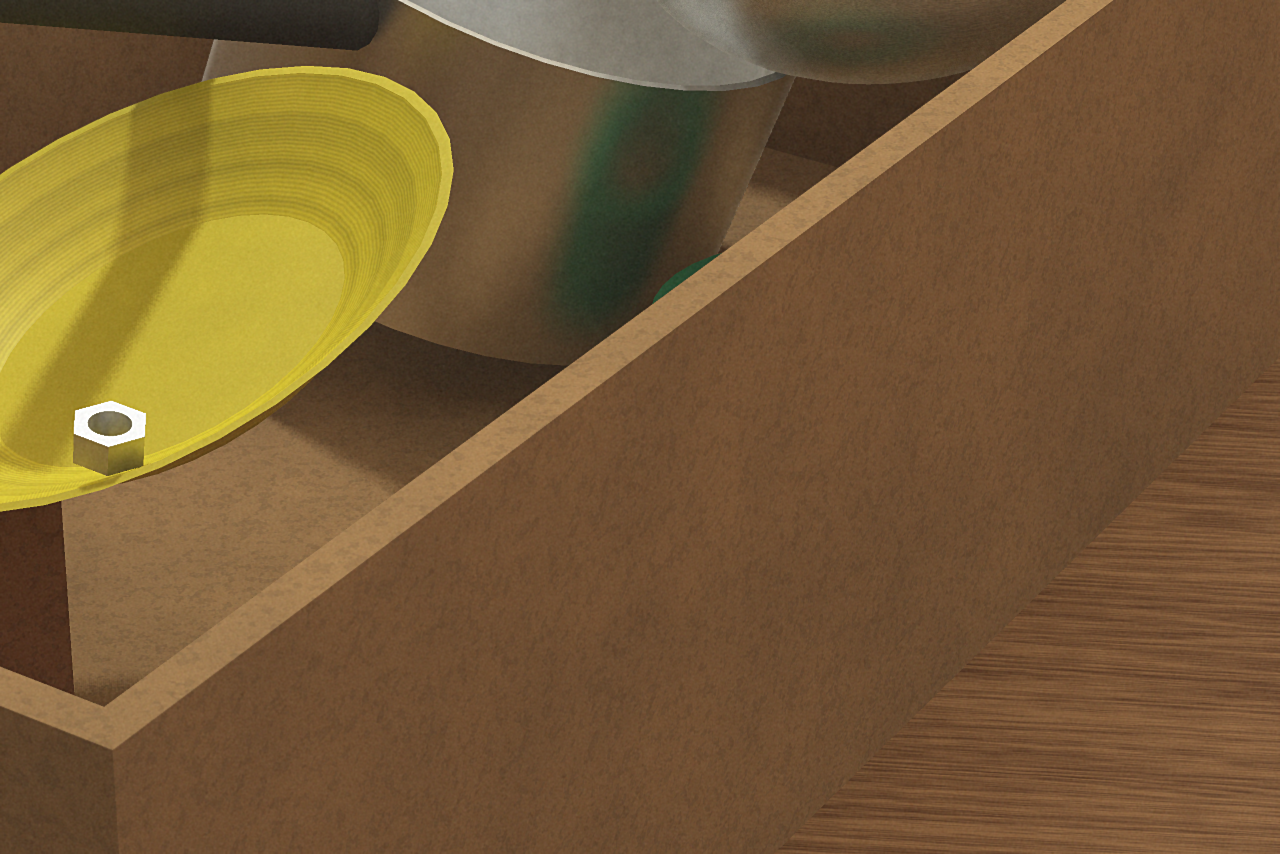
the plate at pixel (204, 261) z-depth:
96 cm
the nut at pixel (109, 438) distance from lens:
87 cm
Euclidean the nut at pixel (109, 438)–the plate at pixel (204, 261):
11 cm
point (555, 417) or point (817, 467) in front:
point (555, 417)
